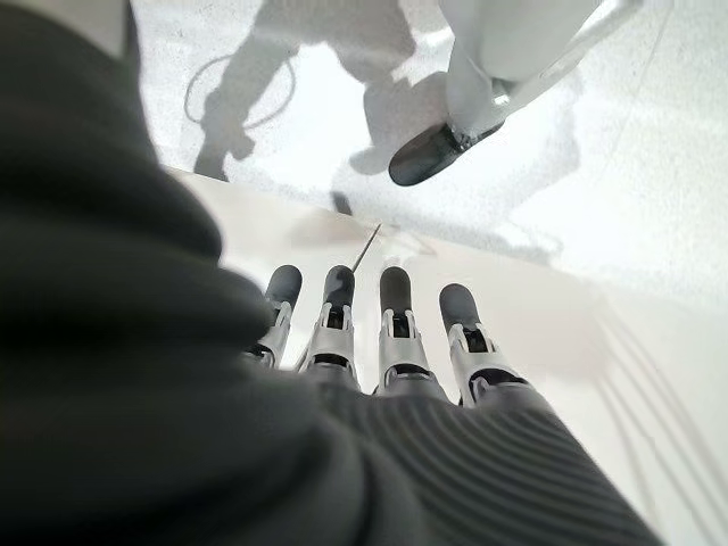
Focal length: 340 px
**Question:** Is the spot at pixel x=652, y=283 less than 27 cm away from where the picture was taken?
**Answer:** no

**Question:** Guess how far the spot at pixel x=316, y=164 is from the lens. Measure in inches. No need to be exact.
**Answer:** About 23 in.

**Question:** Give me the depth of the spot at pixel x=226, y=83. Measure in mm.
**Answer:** The camera is 569 mm from the spot at pixel x=226, y=83.

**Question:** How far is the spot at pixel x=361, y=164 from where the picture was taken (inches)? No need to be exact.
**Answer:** That's 22 in.

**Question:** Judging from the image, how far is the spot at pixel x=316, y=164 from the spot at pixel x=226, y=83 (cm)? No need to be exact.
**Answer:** Roughly 20 cm in a straight line.

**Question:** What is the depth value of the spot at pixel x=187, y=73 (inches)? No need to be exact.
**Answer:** That's 23 in.

